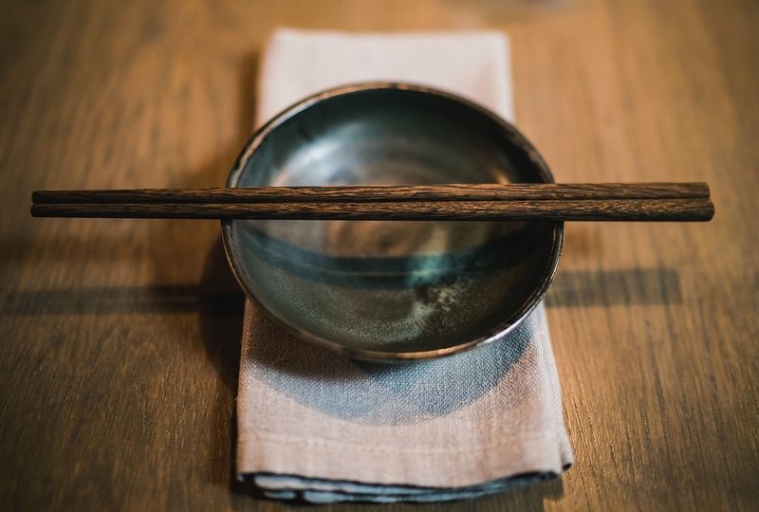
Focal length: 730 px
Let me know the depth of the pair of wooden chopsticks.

9.9 in

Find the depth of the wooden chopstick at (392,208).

9.8 in

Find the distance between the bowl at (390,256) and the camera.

10.8 in

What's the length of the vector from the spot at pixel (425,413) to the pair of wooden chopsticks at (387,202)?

2.9 in

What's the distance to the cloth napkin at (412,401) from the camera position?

9.7 in

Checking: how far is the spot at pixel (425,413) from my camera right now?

9.6 in

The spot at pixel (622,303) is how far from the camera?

11.1 in

